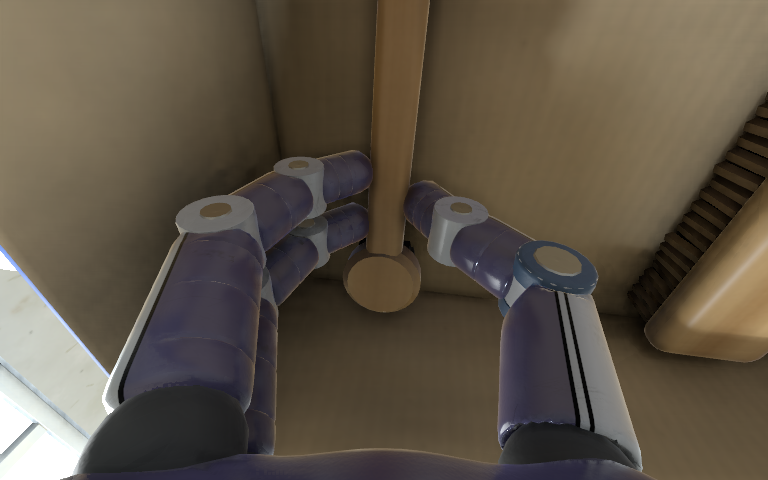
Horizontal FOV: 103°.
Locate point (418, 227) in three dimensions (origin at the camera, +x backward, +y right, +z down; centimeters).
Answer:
(-11.6, 1.3, -0.5)

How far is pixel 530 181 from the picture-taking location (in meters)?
0.149

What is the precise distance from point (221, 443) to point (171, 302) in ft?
0.081

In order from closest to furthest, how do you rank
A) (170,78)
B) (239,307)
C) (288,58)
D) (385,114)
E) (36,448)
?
(239,307) < (170,78) < (385,114) < (288,58) < (36,448)

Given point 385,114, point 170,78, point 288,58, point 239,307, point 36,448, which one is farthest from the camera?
point 36,448

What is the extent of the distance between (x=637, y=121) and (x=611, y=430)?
0.440 ft

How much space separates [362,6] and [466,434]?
179 mm

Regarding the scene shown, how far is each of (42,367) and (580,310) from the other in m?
1.585

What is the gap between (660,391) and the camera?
15.1 centimetres

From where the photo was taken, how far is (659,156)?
0.445ft

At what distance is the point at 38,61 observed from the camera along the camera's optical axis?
5.6 cm

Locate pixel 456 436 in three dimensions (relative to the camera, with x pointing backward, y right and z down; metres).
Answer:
(-0.130, 0.031, 0.083)

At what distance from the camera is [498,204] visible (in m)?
0.158

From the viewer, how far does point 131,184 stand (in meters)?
0.077

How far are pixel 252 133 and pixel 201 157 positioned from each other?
0.113 feet

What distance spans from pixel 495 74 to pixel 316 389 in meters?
0.159

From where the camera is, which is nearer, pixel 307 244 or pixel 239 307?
pixel 239 307

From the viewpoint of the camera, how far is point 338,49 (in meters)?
0.128

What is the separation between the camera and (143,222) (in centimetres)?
8.2

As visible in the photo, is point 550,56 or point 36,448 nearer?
point 550,56

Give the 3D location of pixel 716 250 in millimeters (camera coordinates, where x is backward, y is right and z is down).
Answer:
(-127, 138, 4)

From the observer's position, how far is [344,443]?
0.126 meters

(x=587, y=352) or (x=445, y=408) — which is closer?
(x=587, y=352)
